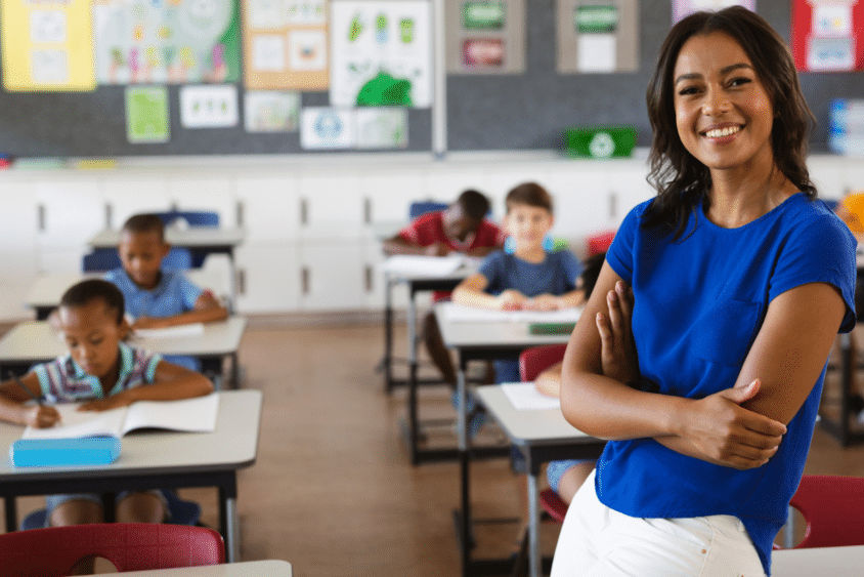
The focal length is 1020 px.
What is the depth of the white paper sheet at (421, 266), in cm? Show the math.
Opposite edges: (381, 264), (459, 266)
True size: about 31.4 cm
Apparent size = sqrt((459 - 381)^2 + (266 - 264)^2) = 78 px
Depth = focal length * true size / apparent size = 1020 * 31.4 / 78 = 410.6 cm
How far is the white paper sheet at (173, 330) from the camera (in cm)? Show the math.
Opposite edges: (135, 335), (204, 328)
True size: about 21.6 cm
Apparent size = sqrt((204 - 135)^2 + (335 - 328)^2) = 69 px
Depth = focal length * true size / apparent size = 1020 * 21.6 / 69 = 319.3 cm
